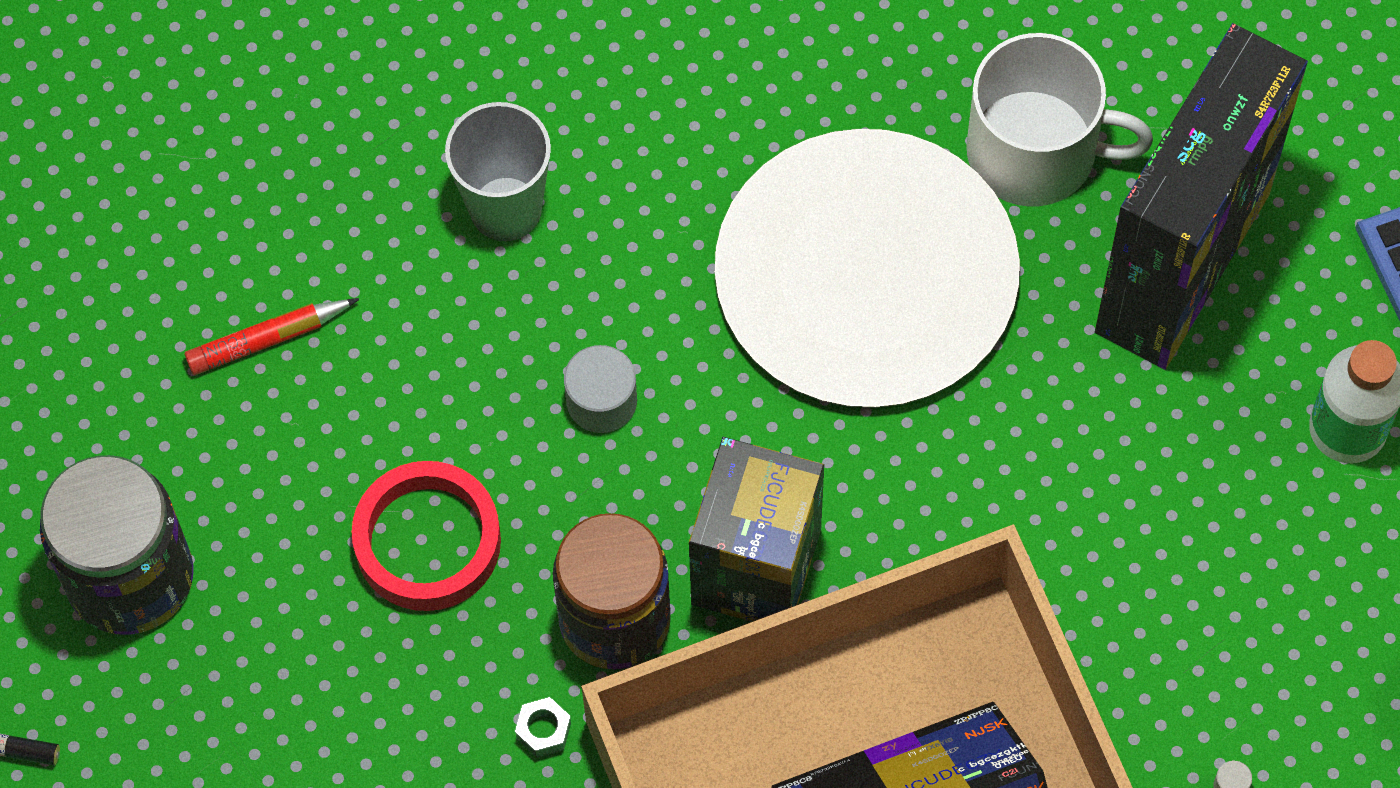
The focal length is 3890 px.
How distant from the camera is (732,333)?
266.1cm

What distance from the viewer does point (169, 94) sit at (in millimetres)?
2736

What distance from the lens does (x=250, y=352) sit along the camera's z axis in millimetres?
2650

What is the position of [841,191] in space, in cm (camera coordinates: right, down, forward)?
(9.8, -14.0, 269.5)

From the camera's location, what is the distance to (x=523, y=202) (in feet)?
8.608

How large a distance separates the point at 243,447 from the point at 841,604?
16.91 inches

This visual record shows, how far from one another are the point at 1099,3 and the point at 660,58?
31.3 centimetres

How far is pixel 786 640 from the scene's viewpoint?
2537 mm

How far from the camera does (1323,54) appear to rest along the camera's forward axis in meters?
2.738

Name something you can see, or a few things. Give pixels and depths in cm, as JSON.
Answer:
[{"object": "box", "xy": [1198, 195], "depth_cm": 247.3}]

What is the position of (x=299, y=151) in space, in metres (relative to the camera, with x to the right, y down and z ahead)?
(-0.280, -0.169, 2.718)

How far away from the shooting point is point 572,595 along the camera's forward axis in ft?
8.116

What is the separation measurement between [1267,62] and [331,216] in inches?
25.82

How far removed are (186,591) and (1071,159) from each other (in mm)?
662

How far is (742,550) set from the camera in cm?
247.2
